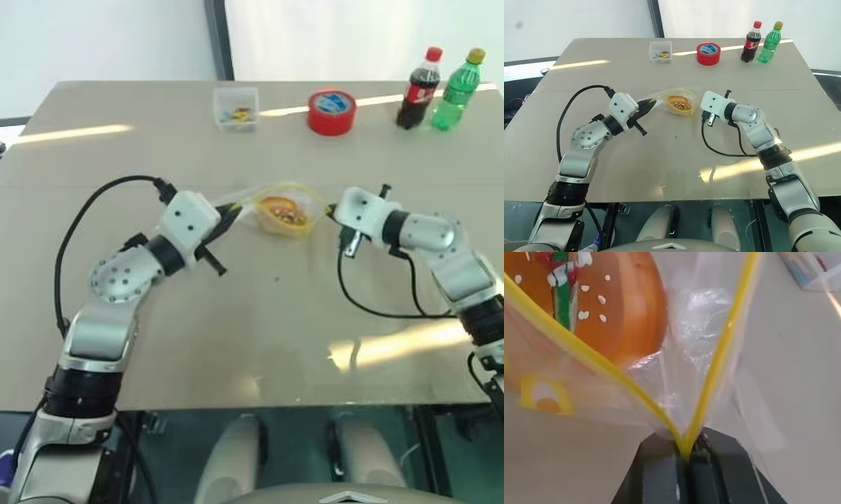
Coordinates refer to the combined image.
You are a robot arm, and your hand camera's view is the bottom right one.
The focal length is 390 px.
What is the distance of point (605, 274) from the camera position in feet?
0.452

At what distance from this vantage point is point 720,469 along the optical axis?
0.232ft

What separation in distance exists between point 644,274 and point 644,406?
83mm

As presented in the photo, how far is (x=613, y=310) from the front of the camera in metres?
0.135

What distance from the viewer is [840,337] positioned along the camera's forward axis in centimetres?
42.8

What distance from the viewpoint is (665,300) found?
165 millimetres

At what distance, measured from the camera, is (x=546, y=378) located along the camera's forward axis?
0.136 m

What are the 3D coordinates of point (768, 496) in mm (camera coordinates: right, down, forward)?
(17, 21, 68)

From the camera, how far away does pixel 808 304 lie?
42.0cm

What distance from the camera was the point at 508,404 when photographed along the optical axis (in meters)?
0.150

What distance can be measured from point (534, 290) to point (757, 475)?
0.092m

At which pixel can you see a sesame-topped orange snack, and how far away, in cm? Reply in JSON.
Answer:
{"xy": [574, 271], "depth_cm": 12.9}

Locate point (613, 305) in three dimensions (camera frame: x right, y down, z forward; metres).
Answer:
(-0.021, -0.025, 0.136)
